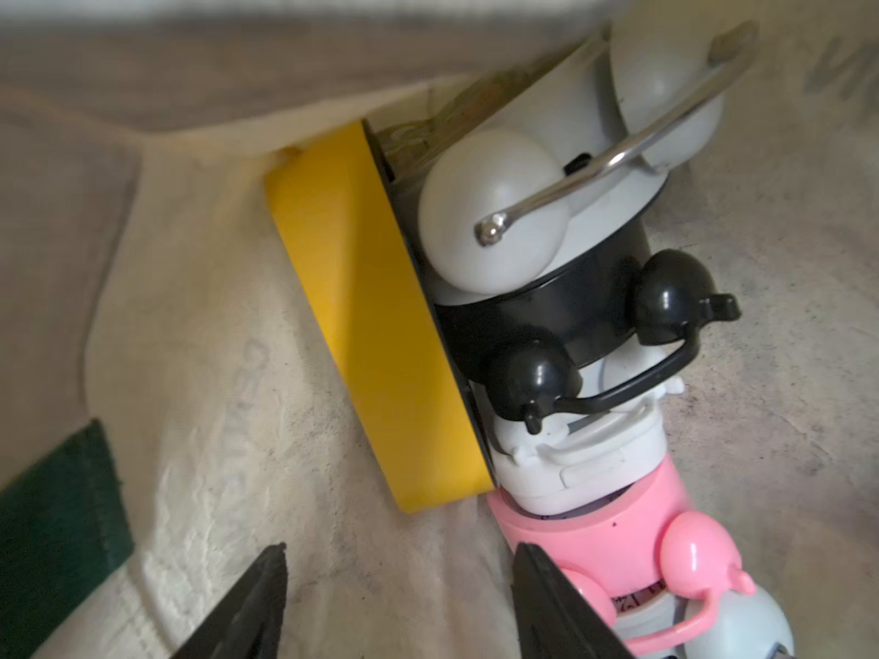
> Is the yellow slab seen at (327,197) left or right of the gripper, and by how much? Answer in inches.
Left by 1.1 inches.
